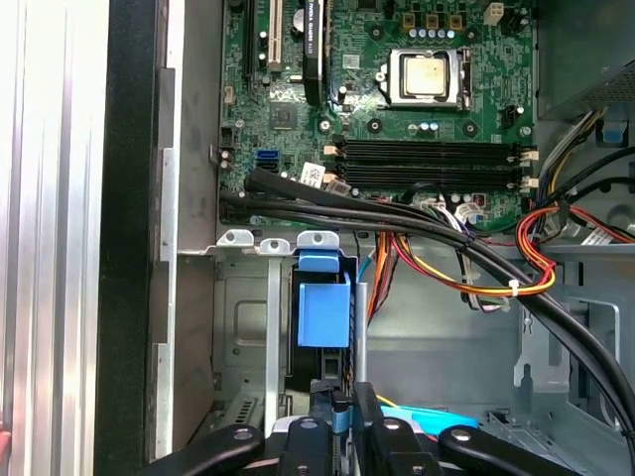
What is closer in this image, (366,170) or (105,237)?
(105,237)

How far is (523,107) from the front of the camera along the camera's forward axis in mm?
313

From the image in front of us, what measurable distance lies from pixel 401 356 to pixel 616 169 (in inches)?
9.26

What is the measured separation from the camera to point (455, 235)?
24.5 cm

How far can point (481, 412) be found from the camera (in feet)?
1.045

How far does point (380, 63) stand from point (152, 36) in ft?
0.685

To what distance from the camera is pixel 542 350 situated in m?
0.263

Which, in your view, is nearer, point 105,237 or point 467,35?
point 105,237

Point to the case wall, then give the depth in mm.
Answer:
[133,248], 146 mm

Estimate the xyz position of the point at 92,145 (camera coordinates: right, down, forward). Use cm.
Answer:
(-18.5, -8.0, 31.9)

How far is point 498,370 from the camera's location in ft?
1.056

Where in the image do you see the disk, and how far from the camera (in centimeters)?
(324, 311), 16.3 centimeters

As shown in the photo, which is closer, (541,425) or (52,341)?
(541,425)

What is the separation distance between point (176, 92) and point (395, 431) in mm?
145

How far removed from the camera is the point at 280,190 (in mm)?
245

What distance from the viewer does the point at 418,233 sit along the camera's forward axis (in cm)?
24.7

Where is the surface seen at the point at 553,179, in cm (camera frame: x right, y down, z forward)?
(18.2, -4.8, 30.1)

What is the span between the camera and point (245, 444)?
10.0cm

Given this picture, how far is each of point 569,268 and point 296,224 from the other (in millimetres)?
195
